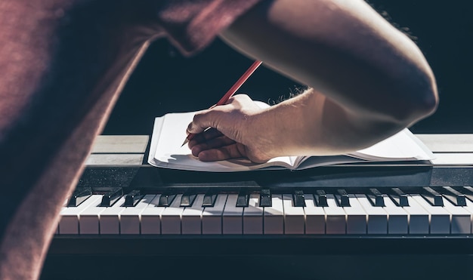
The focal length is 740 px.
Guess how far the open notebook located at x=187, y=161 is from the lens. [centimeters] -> 88.4
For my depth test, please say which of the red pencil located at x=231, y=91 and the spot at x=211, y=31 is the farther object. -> red pencil located at x=231, y=91
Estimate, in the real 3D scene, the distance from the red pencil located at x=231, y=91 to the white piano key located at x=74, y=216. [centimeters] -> 23.1
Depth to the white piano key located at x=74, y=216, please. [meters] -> 0.847
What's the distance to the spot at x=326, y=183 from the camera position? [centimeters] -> 90.4
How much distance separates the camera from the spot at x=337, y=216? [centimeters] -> 83.6
